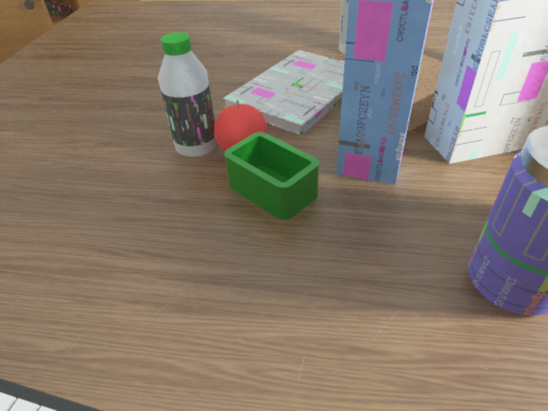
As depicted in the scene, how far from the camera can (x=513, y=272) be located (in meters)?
0.304

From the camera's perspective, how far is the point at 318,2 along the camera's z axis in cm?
91.0

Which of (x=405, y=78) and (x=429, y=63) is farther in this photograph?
(x=429, y=63)

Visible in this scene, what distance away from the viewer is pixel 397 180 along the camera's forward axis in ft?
1.506

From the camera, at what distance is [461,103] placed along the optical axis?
1.423ft

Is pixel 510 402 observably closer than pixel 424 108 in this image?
Yes

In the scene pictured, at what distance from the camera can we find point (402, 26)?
1.132 feet

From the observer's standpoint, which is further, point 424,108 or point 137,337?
point 424,108

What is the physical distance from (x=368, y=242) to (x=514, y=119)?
224 mm

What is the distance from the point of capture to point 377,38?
35.8 centimetres

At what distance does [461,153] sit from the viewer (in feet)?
1.539

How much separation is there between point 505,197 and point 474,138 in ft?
0.623

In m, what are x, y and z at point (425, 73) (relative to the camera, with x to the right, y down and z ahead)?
(0.201, -0.176, 0.554)

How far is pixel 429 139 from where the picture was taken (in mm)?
506

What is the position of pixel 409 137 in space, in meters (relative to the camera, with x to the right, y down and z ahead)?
(0.169, -0.085, 0.518)

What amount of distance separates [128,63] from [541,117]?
24.52 inches

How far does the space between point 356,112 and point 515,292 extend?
211mm
